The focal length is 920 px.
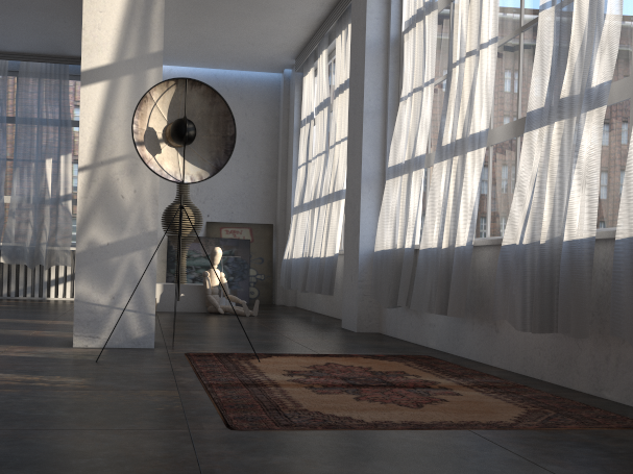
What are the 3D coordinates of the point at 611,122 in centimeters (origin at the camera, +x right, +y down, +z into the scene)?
(160, -62, 504)

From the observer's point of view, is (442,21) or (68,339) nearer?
(68,339)

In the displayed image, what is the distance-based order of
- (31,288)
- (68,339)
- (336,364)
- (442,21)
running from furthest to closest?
(31,288)
(442,21)
(68,339)
(336,364)

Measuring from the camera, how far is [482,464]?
2.99 meters

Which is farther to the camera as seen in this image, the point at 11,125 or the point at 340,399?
the point at 11,125

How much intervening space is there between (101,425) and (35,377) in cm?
155

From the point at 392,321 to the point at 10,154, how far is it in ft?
29.1

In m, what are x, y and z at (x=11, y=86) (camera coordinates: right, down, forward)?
(-4.99, -2.46, 15.25)

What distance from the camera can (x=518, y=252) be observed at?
5326 mm

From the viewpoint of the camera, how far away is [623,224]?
13.8 feet

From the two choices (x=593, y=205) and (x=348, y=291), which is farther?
(x=348, y=291)

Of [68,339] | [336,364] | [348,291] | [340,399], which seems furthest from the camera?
[348,291]

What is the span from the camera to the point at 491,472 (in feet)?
9.42

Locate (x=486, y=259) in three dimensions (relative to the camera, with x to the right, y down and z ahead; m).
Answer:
(1.19, 0.16, 6.46)

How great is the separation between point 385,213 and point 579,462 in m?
5.68

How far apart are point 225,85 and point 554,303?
11.7 m

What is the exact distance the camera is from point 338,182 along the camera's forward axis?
36.7 ft

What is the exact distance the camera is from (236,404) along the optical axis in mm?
4107

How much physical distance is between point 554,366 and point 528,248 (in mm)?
713

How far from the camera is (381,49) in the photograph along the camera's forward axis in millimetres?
9369

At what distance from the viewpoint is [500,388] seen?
16.3ft

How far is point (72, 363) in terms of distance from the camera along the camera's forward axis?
5659 mm

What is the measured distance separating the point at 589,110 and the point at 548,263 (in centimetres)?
83
